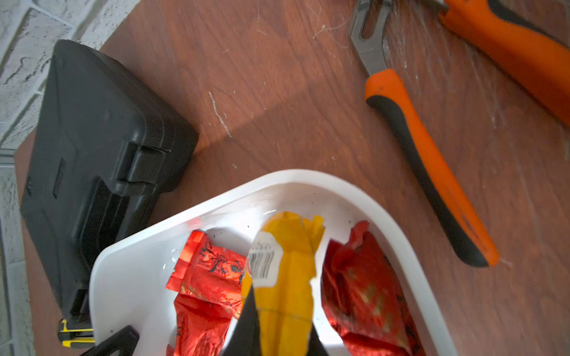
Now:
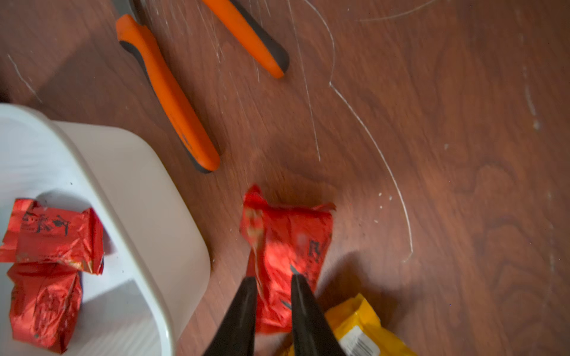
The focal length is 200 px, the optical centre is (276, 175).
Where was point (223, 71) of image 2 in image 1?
[500, 139]
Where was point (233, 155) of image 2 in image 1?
[492, 243]
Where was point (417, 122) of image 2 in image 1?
out of view
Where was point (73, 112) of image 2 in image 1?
[264, 153]
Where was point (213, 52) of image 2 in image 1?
[486, 114]
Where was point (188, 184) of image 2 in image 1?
hidden
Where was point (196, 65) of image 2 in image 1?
[452, 127]
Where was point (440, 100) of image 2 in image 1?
out of view
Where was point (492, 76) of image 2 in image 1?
out of view
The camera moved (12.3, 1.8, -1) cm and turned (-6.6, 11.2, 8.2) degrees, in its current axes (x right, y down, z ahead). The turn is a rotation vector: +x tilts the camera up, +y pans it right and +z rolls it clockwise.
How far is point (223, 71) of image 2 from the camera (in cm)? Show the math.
Same point in image 1: (500, 139)
Lens distortion: small, but non-square pixels can throw off triangulation
Estimated depth ~ 12.9 cm
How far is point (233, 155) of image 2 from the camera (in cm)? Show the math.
Same point in image 1: (492, 243)
Lens distortion: small
With the camera's turn undone = (492, 243) rotated by (6.6, -11.2, -8.2) degrees = (422, 186)
Parallax in x = 422 - 233 = 189 px
Pixels from centre = 422 - 276 = 146 px
Depth = (focal length * move right - pixels from centre * move ahead) / parallax = (200 * 12.3 - 146 * (-1)) / 189 = (2460 - (-146)) / 189 = 2606 / 189 = 13.8 cm
